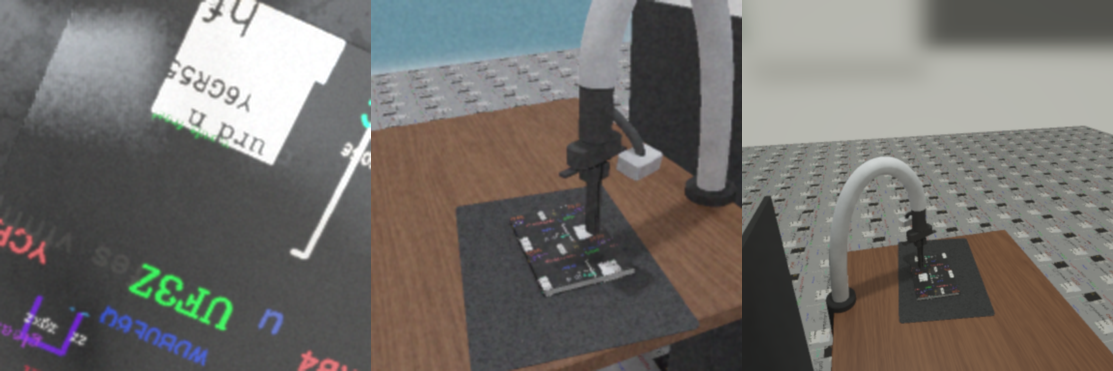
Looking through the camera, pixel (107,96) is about 14.8 centimetres away.
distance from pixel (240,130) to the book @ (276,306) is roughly 3.6 centimetres
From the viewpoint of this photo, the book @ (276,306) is 16.3 centimetres away.
